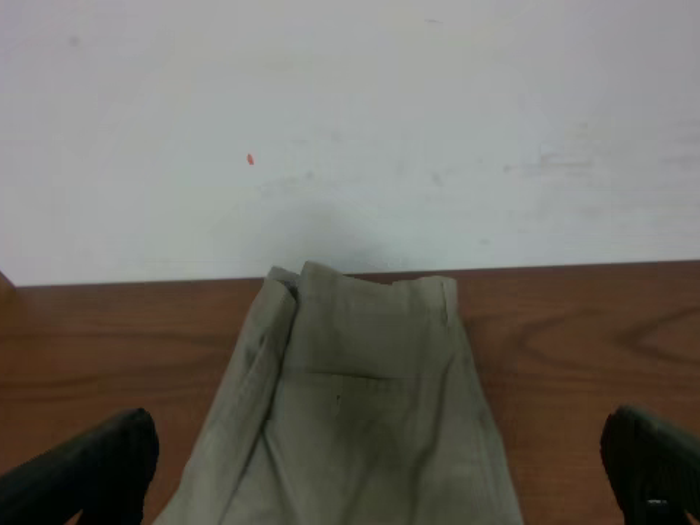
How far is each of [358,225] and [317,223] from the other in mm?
44

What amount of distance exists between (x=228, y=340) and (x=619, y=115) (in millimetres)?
445

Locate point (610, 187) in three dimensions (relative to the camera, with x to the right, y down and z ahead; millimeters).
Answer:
(260, -75, 454)

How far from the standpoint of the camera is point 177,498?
380 mm

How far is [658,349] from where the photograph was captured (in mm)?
450

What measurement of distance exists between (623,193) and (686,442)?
18.01 inches

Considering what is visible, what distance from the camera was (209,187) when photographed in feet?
1.610

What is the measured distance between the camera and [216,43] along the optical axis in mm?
384

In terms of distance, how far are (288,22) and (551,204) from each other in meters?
0.305

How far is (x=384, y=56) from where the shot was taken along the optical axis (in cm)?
37.9

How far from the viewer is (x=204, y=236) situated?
54.4 cm

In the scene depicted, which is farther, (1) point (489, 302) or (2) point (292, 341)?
(1) point (489, 302)

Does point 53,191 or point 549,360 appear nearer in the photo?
point 549,360

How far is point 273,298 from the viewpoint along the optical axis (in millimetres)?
413

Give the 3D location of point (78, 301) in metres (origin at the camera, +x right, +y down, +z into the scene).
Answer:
(-0.330, 0.047, 0.596)

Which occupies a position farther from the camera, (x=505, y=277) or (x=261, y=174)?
(x=505, y=277)

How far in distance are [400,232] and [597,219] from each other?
21.0 centimetres

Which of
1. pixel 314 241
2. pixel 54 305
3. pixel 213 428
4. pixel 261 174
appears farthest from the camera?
pixel 54 305

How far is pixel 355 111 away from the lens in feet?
1.371

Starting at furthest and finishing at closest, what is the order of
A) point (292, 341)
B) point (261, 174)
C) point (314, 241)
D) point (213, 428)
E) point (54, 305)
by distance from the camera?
point (54, 305) → point (314, 241) → point (261, 174) → point (292, 341) → point (213, 428)

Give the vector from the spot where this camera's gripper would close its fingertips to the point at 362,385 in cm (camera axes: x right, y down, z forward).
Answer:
(0.6, 7.5, 32.4)

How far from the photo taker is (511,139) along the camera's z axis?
425 mm

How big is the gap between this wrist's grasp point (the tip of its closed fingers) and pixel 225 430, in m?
0.304

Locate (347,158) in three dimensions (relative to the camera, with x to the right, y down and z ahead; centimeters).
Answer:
(-0.1, -9.9, 45.3)

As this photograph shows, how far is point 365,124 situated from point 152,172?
0.724 ft

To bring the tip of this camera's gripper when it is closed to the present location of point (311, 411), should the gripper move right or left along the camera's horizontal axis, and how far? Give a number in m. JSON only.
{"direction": "left", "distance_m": 0.037}

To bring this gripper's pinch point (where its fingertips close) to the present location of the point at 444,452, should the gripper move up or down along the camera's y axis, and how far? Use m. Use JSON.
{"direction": "down", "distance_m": 0.117}
